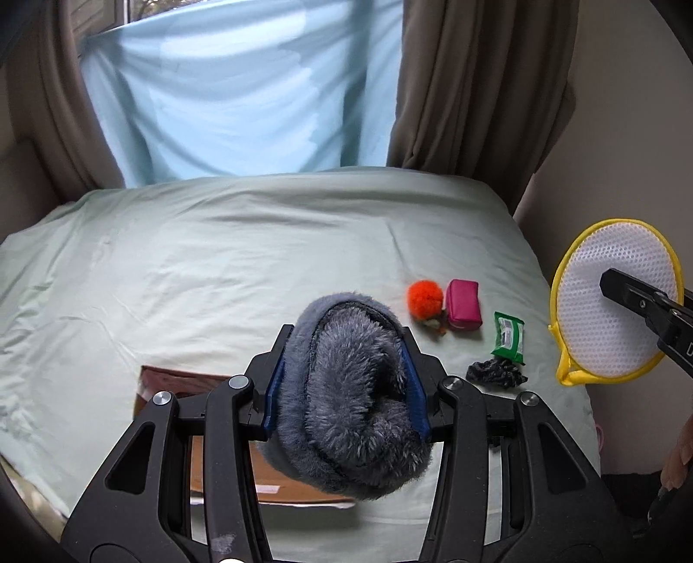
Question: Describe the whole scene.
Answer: A gripper holds a fuzzy grey item above a bed with a pale green sheet. An orange pom-pom, a pink pouch, a green packet and a dark crumpled item lie on the right side of the bed, with a flat brown item nearer the gripper. Behind the bed, a light blue cloth covers a window between dark curtains, and a white mesh item with yellow edging is held at the right.

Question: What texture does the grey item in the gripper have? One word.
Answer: Fuzzy

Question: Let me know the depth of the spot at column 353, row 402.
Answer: Approx. 7.7 cm

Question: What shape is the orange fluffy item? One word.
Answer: Round

